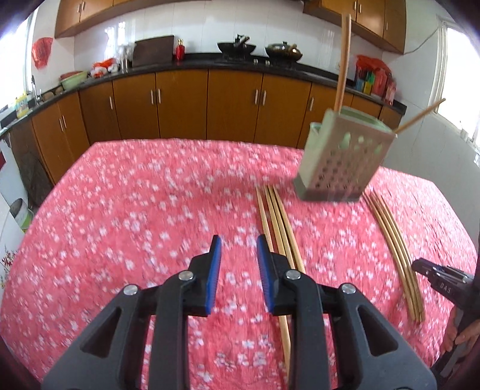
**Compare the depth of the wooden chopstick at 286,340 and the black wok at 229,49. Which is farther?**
the black wok

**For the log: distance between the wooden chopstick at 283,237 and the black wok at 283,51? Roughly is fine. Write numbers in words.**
one hundred forty-nine centimetres

